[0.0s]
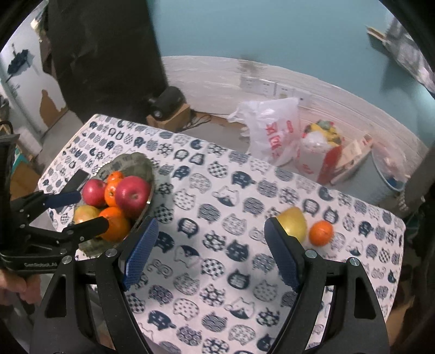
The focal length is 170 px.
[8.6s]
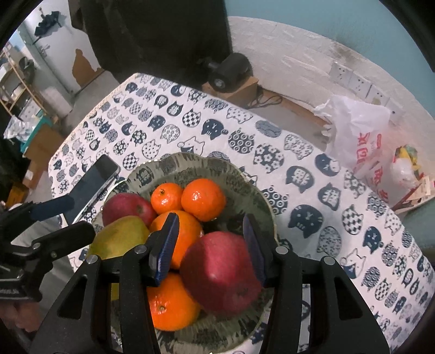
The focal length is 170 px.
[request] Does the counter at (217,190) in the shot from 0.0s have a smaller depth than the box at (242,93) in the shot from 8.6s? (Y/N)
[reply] Y.
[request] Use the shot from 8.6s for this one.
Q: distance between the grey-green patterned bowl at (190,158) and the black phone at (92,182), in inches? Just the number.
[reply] 8.4
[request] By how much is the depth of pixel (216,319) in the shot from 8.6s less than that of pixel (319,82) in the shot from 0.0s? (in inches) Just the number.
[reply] 14.6
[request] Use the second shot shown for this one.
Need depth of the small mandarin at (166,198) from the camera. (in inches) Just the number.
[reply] 7.6
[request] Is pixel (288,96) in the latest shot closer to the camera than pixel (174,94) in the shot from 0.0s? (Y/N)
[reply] Y.
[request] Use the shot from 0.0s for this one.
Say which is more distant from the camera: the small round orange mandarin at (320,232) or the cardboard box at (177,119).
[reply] cardboard box
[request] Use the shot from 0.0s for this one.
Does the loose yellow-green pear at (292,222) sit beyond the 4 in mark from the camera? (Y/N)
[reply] Y.
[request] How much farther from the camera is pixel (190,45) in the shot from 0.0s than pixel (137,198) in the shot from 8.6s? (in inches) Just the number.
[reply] 18.7
